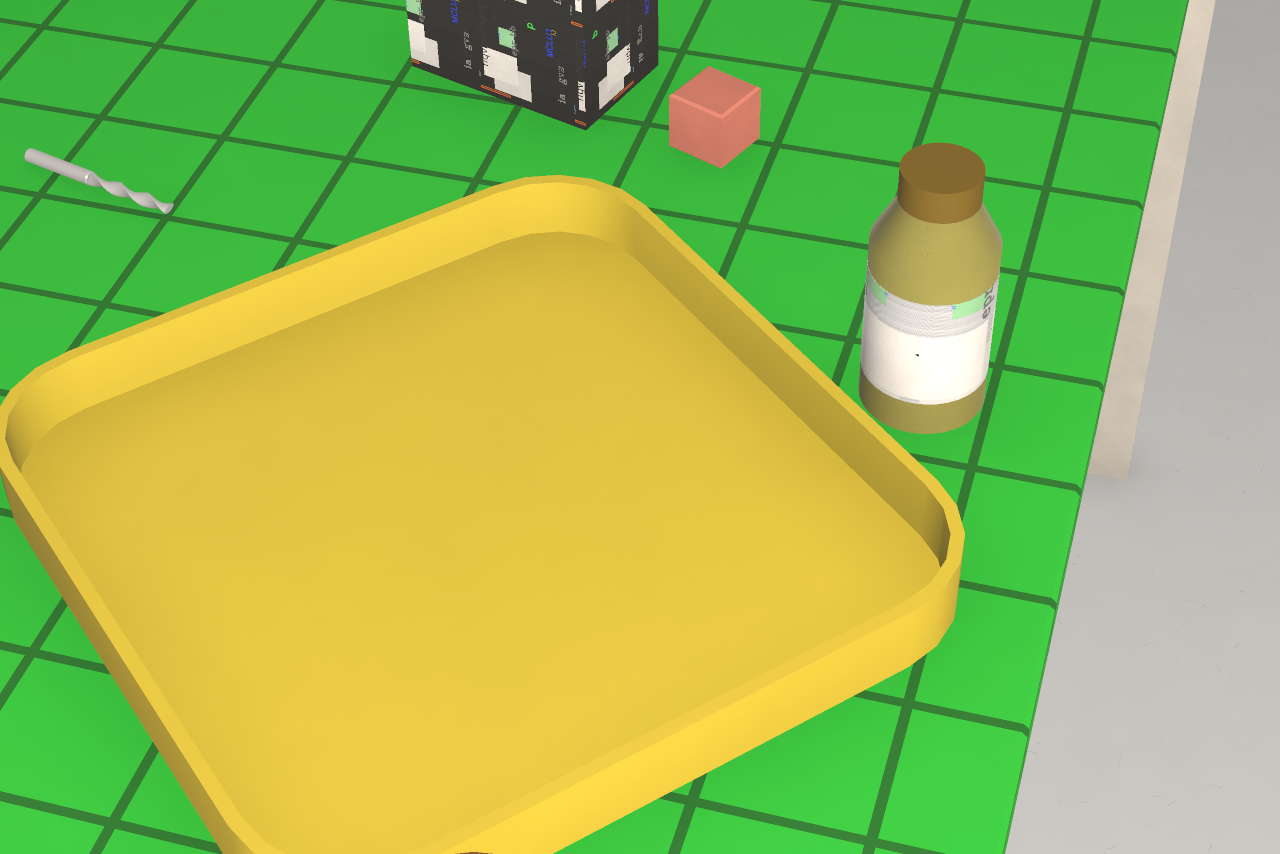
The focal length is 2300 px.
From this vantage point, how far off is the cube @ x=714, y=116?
96.2 centimeters
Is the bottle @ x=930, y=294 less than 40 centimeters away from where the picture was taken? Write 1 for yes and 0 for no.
0
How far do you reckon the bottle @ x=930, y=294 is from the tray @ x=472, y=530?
18.3 centimeters
